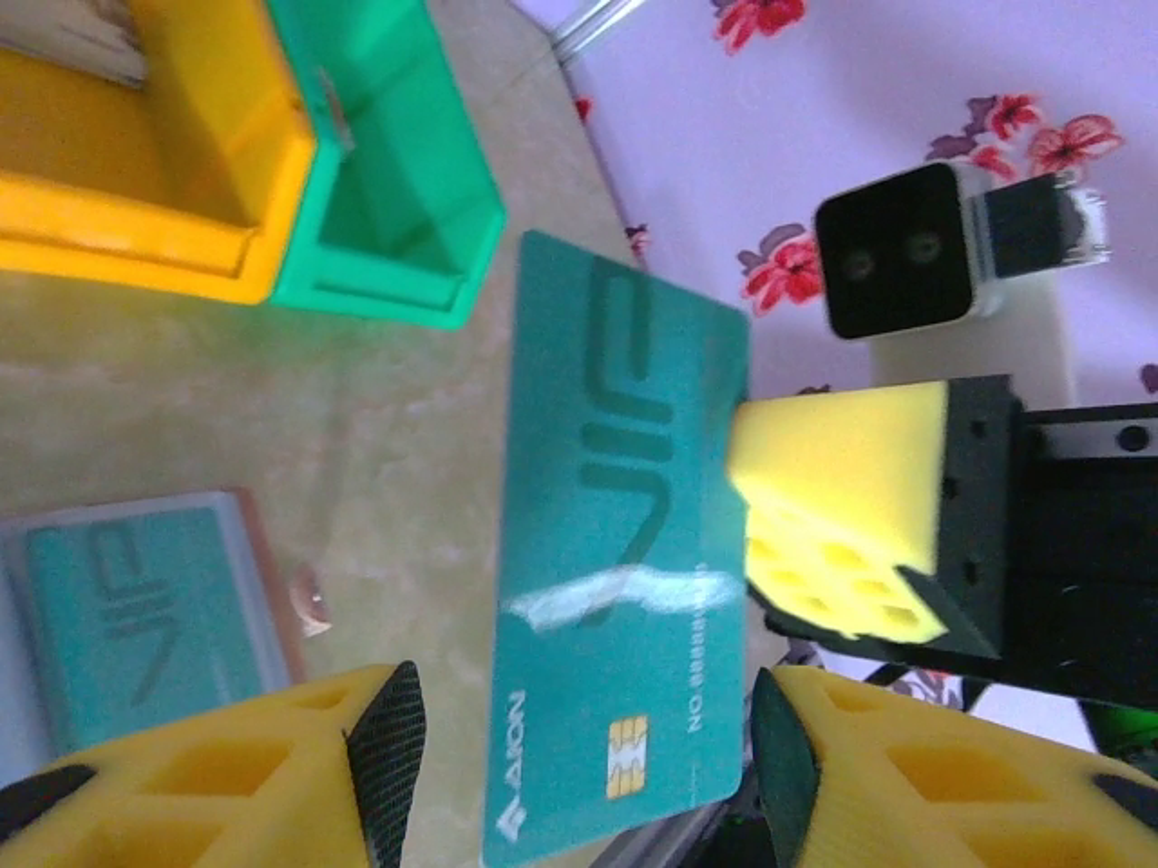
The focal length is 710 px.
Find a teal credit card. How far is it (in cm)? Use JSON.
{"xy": [617, 691], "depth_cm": 10.4}
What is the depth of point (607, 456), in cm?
10.6
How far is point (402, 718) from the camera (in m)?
0.09
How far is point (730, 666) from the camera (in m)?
0.12
